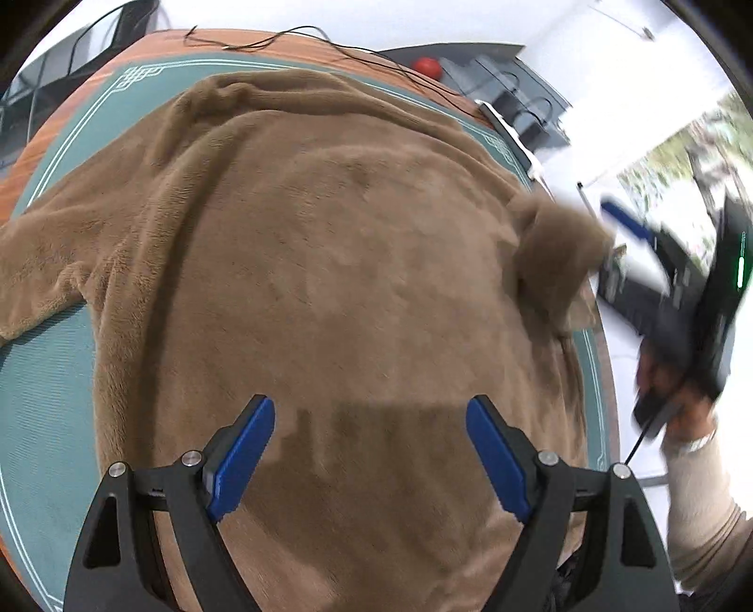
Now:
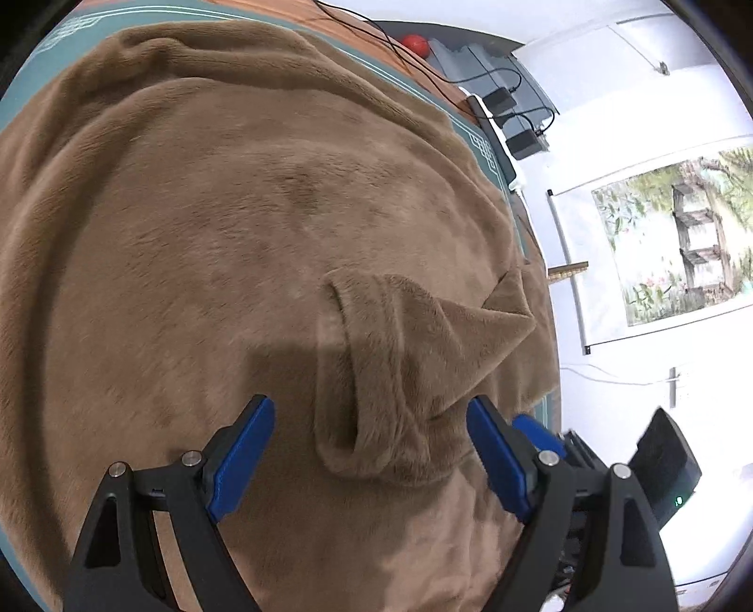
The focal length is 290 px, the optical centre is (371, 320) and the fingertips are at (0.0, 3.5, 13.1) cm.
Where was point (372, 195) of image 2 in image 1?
[408, 177]
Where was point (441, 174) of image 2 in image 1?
[459, 163]
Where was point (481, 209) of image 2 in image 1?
[497, 186]
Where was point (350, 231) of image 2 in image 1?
[397, 199]
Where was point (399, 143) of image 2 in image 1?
[420, 143]
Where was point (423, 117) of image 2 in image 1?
[435, 123]
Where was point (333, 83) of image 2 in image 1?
[365, 107]
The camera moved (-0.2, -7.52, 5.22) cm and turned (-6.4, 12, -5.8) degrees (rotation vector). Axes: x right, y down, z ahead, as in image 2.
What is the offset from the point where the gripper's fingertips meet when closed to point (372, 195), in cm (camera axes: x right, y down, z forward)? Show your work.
Same point in image 1: (408, 177)
Lens distortion: too large to triangulate
Depth by eye ≈ 17.7 cm
Right of the camera ≈ 0.0 cm
Down from the camera ≈ -8.2 cm
From the fingertips = (right, down, depth) - fingertips = (0.0, -8.2, 17.7) - (0.0, 3.5, 13.1) = (0.0, -11.7, 4.6) cm
Would closing now pinch that exact spot? no
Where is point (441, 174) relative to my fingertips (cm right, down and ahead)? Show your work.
Same point in image 1: (459, 163)
Lens distortion: too large to triangulate
Depth by eye ≈ 24.1 cm
Right of the camera ≈ 6.6 cm
Down from the camera ≈ -13.7 cm
From the fingertips = (right, down, depth) - fingertips = (6.6, -13.7, 24.1) - (0.0, 3.5, 13.1) = (6.6, -17.2, 11.0) cm
Would closing now pinch that exact spot? no
